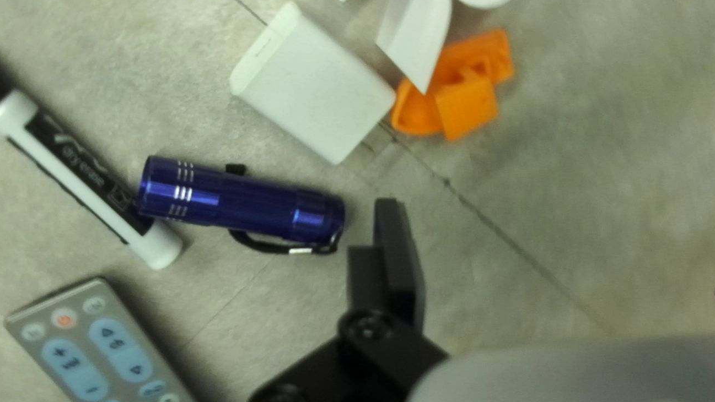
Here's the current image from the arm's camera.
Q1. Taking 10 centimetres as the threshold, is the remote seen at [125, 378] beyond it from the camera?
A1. yes

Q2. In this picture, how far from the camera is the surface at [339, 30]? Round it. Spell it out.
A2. twenty-four centimetres

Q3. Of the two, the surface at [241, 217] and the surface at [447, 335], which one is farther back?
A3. the surface at [447, 335]

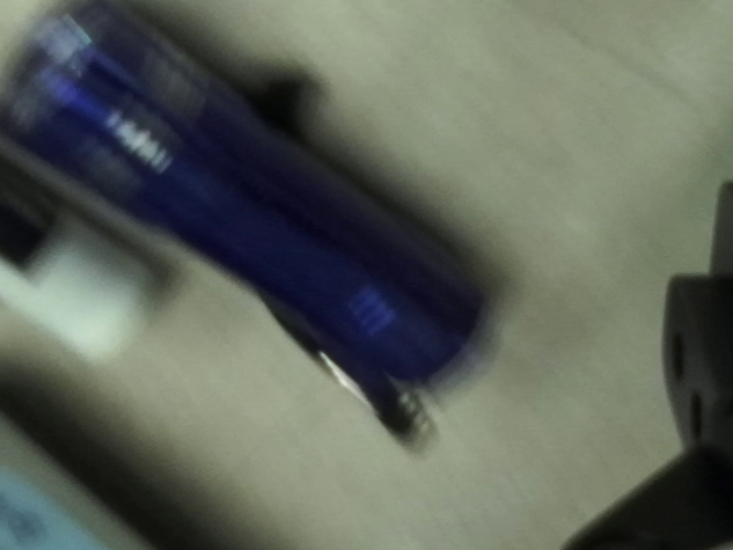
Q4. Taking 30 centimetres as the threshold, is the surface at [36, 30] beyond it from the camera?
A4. no

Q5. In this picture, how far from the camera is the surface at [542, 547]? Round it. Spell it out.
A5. twenty-eight centimetres

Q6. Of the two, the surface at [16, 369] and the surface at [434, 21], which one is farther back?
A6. the surface at [16, 369]

